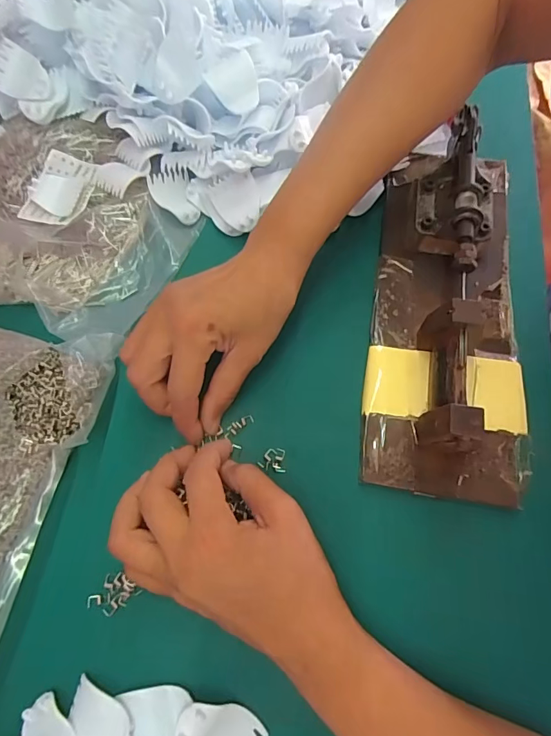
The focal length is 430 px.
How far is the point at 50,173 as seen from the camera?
36.4cm

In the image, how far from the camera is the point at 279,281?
0.276 m

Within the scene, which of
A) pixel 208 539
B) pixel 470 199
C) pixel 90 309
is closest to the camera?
pixel 208 539

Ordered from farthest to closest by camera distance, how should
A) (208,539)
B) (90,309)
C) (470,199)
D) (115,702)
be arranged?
1. (90,309)
2. (470,199)
3. (115,702)
4. (208,539)

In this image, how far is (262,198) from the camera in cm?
34.5

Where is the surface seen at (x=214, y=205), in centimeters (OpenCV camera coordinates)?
(-5.0, -13.4, 35.3)

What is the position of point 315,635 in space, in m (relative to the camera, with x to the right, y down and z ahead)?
(0.020, 0.134, 0.213)

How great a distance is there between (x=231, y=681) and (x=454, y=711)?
12.2 centimetres

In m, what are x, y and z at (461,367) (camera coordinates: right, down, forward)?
(0.115, 0.000, 0.262)

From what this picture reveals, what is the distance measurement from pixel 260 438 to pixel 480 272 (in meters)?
0.213

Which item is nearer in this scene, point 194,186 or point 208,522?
point 208,522

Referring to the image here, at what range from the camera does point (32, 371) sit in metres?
0.310

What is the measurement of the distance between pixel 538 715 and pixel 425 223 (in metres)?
0.309

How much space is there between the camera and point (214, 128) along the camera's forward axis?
36.2cm

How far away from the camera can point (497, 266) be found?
1.086ft

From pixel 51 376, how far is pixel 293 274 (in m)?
0.189

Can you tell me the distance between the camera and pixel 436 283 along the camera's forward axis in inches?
12.97

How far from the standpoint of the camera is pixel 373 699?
0.205 meters

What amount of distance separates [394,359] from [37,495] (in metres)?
0.263

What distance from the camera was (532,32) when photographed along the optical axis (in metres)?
0.254

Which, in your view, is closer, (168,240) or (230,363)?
(230,363)

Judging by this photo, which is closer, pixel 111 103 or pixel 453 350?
pixel 453 350

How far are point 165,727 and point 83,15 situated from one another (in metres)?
0.515
